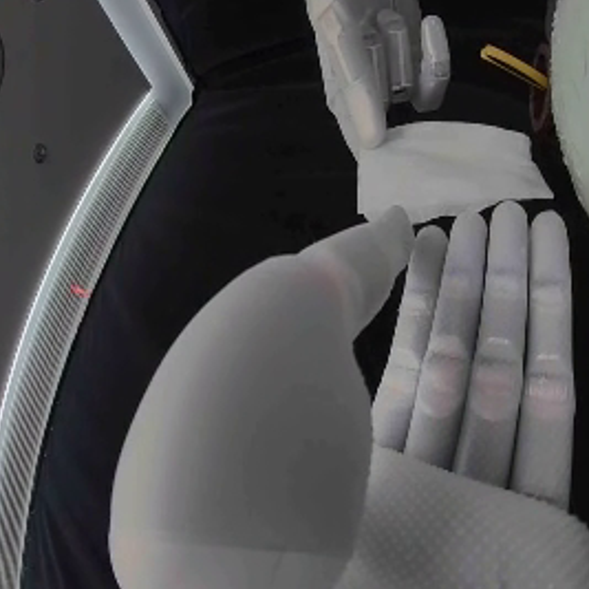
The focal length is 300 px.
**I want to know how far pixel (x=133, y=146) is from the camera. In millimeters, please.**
1178mm

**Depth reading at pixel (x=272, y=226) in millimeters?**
816mm

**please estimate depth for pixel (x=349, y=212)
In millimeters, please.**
725mm

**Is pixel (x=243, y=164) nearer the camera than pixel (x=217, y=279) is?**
no

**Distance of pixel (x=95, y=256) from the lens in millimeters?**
1134mm

